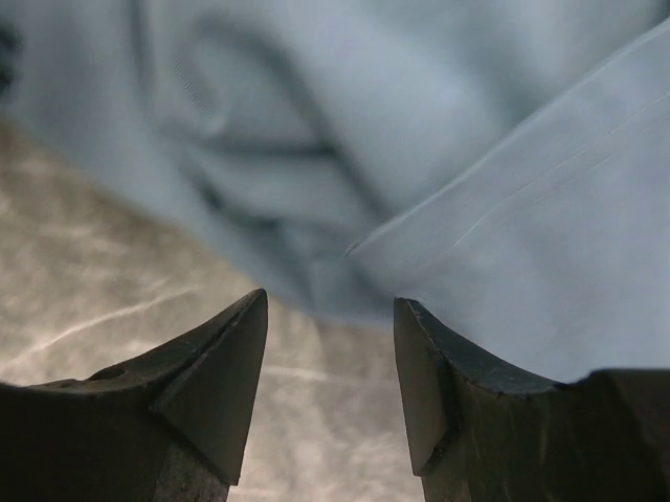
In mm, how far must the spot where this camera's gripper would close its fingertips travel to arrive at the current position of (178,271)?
83

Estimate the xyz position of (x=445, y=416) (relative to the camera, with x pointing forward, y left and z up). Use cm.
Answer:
(7.0, -1.7, -2.9)

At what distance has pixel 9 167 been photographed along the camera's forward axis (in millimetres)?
184

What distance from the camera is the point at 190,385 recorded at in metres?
0.076

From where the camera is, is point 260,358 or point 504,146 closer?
point 504,146

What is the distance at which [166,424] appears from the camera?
67 millimetres

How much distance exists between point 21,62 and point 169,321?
0.121 m

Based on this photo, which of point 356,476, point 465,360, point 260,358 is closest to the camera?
point 465,360

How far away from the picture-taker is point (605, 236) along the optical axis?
12.6 centimetres

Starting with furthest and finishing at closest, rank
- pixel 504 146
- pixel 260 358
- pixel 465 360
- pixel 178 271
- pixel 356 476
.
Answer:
pixel 356 476, pixel 178 271, pixel 260 358, pixel 504 146, pixel 465 360

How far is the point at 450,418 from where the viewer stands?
0.067 meters

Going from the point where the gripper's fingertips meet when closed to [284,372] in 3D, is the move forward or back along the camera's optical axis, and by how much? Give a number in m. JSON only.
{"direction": "forward", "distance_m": 0.051}

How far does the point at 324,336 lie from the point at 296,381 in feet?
0.093

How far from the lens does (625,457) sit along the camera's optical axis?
31 mm

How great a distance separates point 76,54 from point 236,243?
0.068 metres

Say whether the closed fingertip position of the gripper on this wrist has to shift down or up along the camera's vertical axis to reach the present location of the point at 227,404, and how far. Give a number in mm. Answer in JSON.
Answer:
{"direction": "down", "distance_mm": 19}

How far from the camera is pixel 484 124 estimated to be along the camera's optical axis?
0.365ft

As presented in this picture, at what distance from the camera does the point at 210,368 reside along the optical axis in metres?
0.087

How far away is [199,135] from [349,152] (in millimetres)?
41

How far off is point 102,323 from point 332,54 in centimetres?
17.6

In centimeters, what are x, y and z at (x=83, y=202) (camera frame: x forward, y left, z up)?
(18.6, 11.8, 2.1)

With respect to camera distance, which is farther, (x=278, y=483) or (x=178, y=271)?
(x=278, y=483)

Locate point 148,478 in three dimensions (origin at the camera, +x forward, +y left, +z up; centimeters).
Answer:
(6.6, 3.1, -3.7)

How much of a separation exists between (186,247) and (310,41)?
121 millimetres

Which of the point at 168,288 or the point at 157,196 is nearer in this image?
the point at 157,196

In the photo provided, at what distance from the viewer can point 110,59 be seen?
11.0cm

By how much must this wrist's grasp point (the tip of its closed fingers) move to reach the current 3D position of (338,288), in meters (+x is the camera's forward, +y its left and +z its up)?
(-0.001, -0.004, 0.004)
